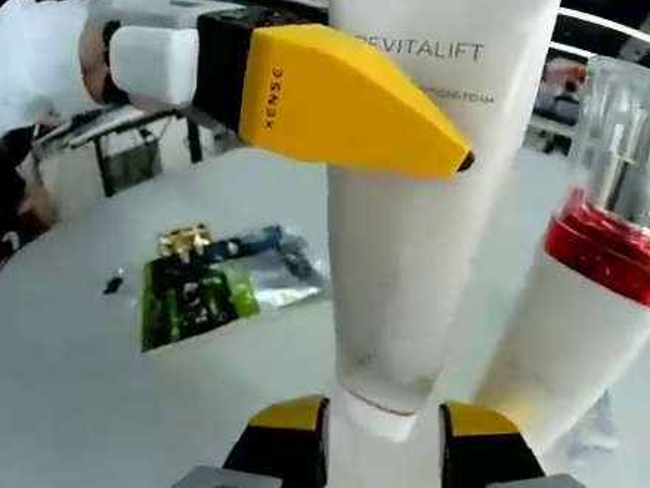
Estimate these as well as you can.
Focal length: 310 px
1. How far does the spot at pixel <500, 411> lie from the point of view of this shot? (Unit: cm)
8.6 centimetres
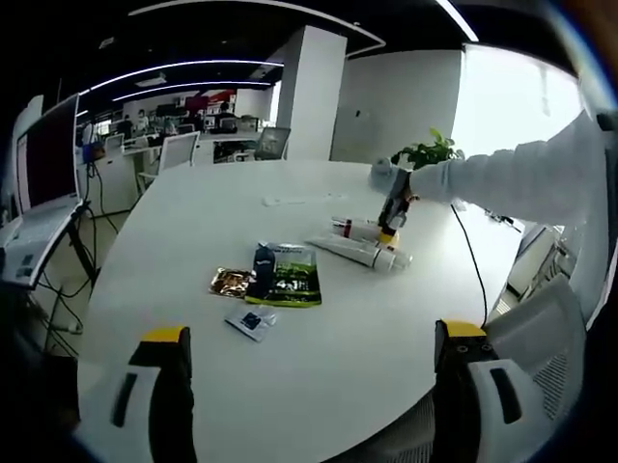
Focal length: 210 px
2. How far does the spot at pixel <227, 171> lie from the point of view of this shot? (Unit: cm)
85.7 centimetres
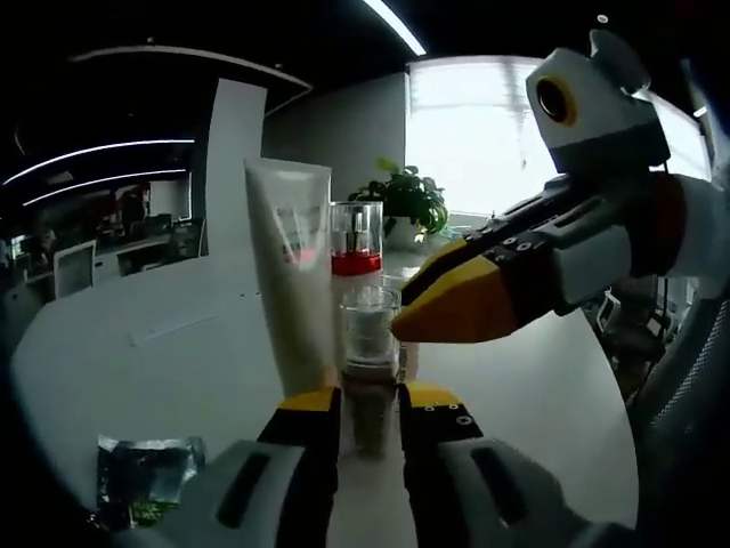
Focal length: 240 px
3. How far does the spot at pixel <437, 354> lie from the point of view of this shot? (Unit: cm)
26.2 centimetres
